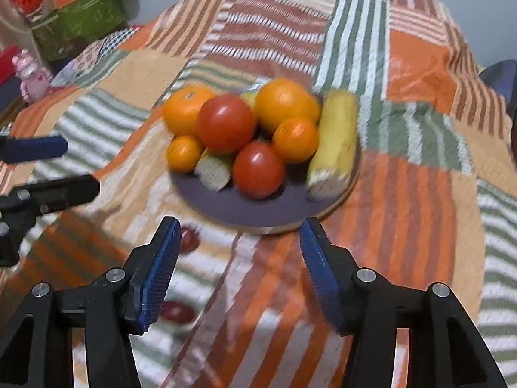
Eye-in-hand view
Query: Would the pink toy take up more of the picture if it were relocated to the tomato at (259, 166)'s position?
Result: Yes
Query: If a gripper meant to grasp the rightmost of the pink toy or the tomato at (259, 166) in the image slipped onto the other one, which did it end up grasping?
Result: The pink toy
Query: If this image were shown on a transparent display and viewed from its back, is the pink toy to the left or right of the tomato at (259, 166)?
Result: Right
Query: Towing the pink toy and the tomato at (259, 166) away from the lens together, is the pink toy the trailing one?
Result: No
